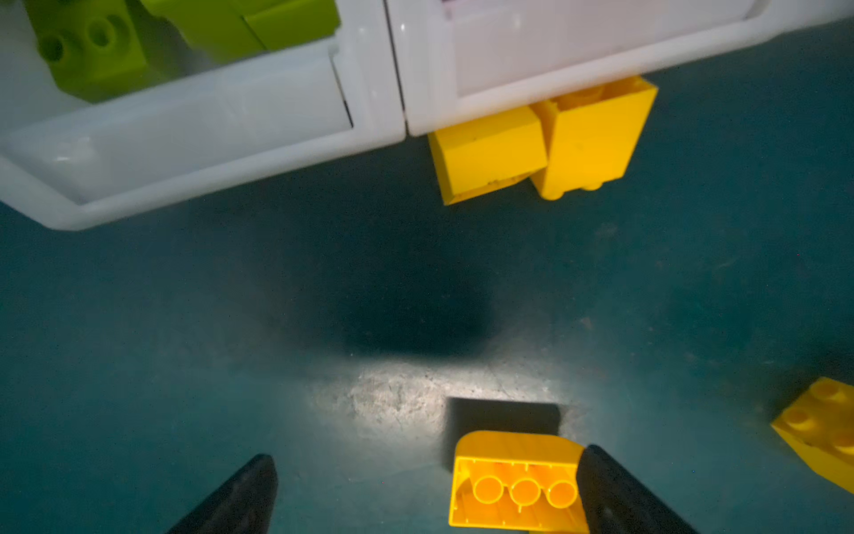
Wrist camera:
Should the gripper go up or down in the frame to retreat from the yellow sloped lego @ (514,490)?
up

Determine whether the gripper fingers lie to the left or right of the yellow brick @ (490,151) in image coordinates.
left

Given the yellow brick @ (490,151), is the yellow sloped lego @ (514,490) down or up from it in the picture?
down

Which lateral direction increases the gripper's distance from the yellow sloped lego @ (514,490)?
left

